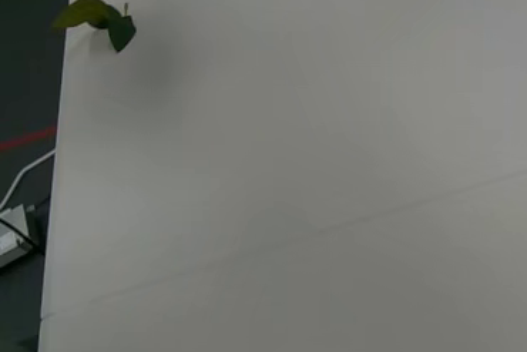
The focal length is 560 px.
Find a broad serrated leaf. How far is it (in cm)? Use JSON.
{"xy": [120, 30], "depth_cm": 67.5}
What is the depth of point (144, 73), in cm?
63.5
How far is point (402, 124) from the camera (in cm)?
51.3
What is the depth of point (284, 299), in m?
0.454
